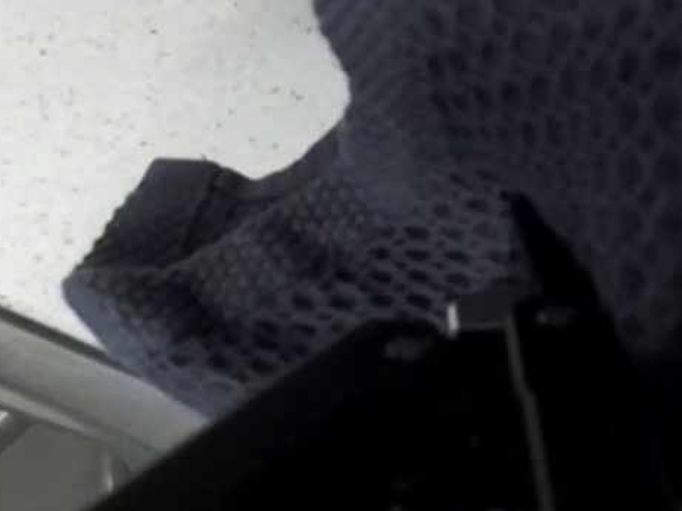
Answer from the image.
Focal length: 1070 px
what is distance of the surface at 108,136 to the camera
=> 13.6 inches.
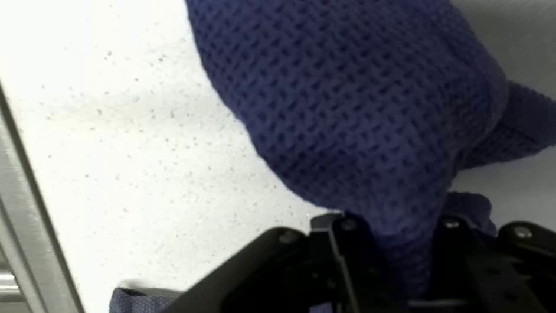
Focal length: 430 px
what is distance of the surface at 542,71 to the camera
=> 10.4 inches.
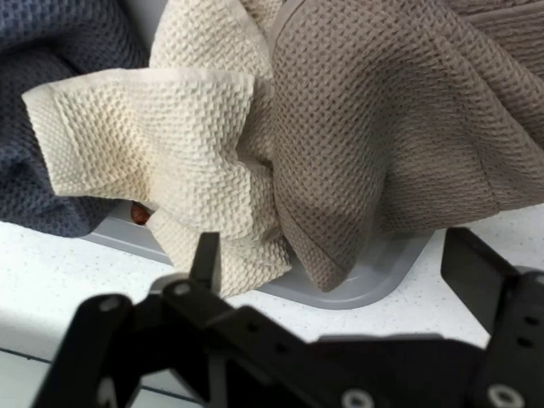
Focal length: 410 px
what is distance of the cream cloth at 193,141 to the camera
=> 8.8 inches.
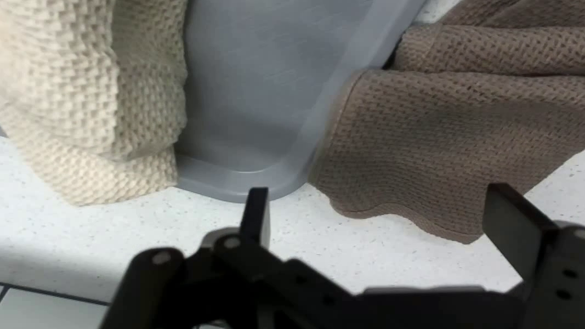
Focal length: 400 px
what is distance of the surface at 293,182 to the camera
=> 11.7 inches.
